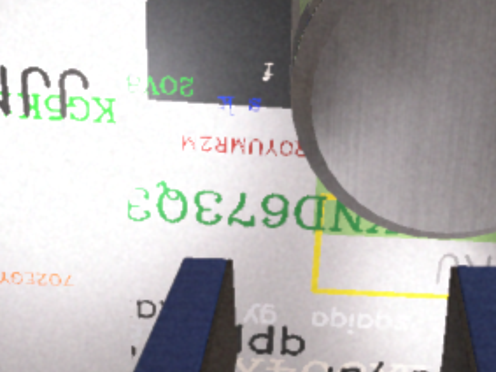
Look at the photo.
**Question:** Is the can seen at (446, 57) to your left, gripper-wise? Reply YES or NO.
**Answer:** NO

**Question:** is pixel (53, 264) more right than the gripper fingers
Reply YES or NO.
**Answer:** NO

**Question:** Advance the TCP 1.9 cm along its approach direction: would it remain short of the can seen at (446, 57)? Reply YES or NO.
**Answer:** YES

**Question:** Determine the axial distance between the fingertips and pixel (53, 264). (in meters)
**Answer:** Approximately 0.150 m.

